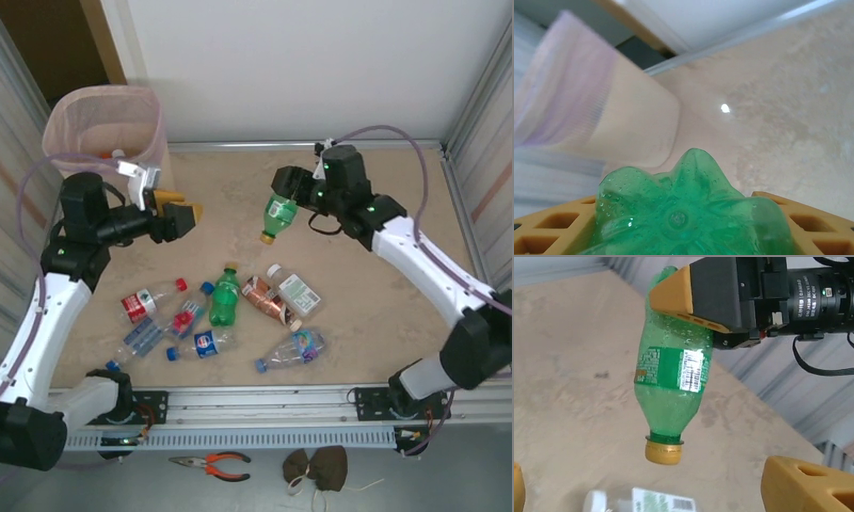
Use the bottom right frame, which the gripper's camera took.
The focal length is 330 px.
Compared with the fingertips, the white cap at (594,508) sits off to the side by 52 mm left.
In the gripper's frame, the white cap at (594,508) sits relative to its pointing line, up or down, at 258 mm down.
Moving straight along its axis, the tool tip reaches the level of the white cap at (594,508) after 191 mm.
